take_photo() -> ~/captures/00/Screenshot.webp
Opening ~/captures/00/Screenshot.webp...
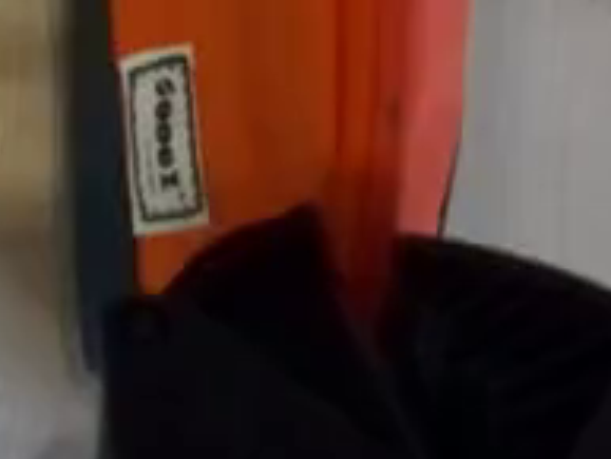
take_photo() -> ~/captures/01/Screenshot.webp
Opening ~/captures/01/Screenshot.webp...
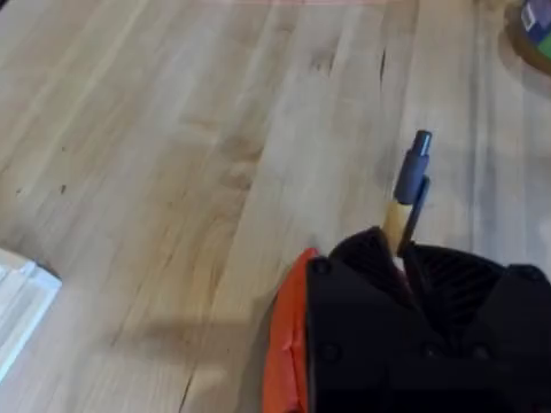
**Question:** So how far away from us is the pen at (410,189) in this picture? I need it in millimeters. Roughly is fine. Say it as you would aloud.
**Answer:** one hundred ninety-three millimetres

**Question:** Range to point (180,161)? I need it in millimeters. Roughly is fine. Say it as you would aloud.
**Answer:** four hundred seventeen millimetres

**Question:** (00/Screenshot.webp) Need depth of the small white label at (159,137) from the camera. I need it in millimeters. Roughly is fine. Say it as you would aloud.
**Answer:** two hundred twenty-nine millimetres

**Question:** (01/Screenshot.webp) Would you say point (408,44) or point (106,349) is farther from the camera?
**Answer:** point (408,44)

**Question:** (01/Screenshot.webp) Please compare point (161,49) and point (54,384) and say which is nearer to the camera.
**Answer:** point (54,384)

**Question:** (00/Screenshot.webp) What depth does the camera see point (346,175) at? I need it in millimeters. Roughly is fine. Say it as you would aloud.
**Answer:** two hundred five millimetres

